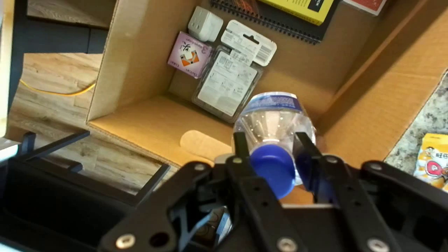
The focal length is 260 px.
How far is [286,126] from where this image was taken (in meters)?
0.187

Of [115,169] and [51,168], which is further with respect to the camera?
[115,169]

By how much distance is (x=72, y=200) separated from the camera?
1104 millimetres

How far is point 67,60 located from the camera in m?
1.398

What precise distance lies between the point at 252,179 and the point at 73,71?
159.2cm

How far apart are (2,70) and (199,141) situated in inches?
15.71

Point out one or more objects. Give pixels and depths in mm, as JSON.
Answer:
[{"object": "blue cap", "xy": [273, 171], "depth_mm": 158}, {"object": "blister pack", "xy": [227, 82], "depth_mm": 495}]

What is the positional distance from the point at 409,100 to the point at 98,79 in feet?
1.082

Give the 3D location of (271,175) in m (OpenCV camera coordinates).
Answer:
(0.028, 0.030, 0.158)

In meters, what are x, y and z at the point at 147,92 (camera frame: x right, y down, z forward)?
(-0.133, -0.058, 0.435)

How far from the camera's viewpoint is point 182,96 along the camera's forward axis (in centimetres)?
53.3

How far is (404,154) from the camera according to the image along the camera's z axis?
39.9 cm

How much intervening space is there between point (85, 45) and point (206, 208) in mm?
790

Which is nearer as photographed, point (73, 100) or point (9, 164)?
point (9, 164)

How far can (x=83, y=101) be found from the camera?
4.830ft

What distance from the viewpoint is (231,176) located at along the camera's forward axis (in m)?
0.116

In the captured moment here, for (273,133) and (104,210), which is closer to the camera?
(273,133)

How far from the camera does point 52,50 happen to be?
62.6cm
